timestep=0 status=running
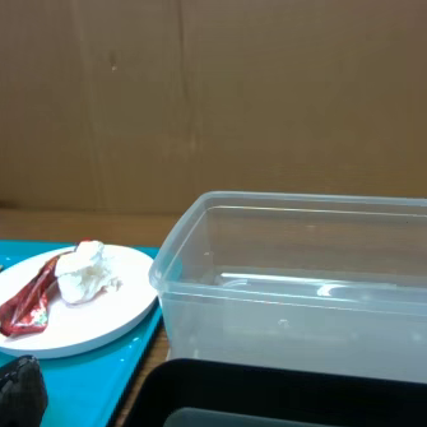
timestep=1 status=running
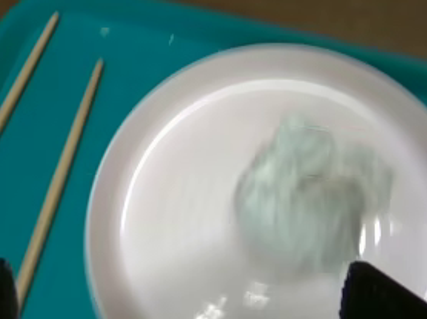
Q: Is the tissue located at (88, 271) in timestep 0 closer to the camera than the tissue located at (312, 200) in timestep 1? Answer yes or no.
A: no
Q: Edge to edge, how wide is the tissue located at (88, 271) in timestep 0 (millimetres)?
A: 58 mm
